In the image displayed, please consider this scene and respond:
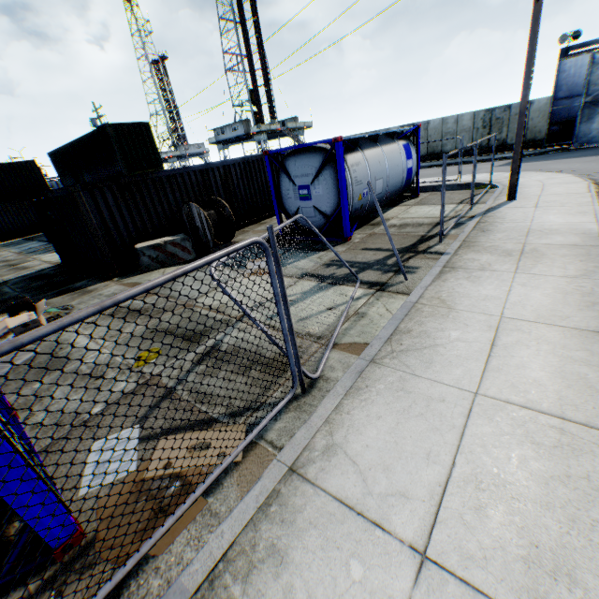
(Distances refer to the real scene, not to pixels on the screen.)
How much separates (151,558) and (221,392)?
6.27ft

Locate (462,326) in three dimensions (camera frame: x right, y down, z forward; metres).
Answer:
(2.55, 0.42, 4.68)

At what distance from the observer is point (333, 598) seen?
212 cm

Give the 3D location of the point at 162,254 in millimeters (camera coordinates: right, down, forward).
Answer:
(-4735, -1568, 10344)

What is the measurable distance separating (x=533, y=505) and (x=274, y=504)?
2.16 meters

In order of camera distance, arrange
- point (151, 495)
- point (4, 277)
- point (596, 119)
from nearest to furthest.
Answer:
point (151, 495) → point (4, 277) → point (596, 119)

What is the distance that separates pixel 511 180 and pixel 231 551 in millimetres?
13072

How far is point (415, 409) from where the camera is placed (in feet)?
11.3

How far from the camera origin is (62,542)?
2.62 meters

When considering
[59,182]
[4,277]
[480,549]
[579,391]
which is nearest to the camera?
[480,549]

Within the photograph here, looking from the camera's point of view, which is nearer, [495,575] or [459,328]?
[495,575]

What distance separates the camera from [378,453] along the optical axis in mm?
3029

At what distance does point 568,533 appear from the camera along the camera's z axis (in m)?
2.22

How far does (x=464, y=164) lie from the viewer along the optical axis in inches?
935

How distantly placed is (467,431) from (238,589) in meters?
2.48

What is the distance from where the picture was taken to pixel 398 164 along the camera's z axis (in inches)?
467

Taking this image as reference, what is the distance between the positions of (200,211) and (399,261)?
7.28 metres

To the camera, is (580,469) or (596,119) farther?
(596,119)

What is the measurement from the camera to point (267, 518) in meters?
2.65

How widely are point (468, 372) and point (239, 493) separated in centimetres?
304

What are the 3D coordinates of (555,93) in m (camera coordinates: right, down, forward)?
(18.19, -14.66, 21.28)

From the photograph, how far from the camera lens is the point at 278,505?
273cm

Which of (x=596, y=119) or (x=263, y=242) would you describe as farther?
(x=596, y=119)
